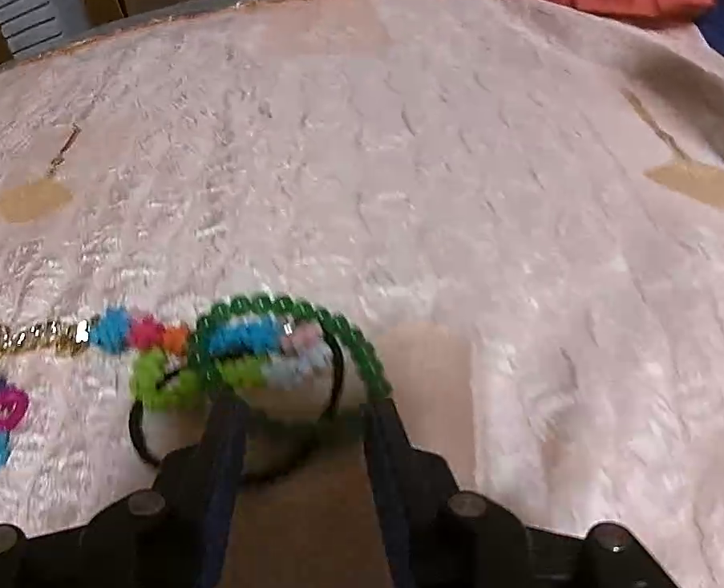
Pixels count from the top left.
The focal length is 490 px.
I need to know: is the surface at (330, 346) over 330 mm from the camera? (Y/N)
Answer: N
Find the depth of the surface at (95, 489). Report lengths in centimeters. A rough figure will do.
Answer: roughly 13 cm
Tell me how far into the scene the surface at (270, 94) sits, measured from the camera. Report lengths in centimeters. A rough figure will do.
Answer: roughly 29 cm
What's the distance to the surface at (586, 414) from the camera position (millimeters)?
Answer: roughly 137 mm
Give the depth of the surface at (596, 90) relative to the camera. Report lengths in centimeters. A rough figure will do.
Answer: roughly 26 cm
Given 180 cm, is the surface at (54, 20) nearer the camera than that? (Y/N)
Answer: Y
